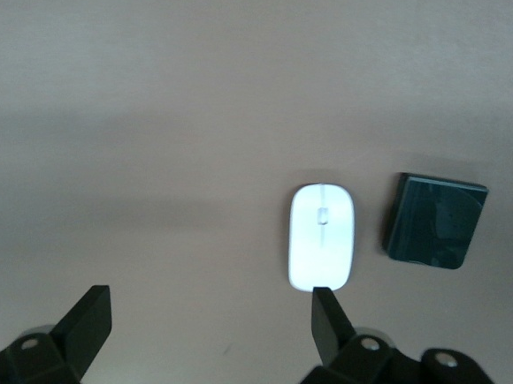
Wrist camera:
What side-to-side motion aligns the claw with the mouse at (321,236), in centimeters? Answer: Right by 9.1 cm
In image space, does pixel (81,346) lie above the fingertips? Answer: No
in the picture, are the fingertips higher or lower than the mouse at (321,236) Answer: Lower
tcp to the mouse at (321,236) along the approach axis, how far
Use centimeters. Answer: ~15.0 cm
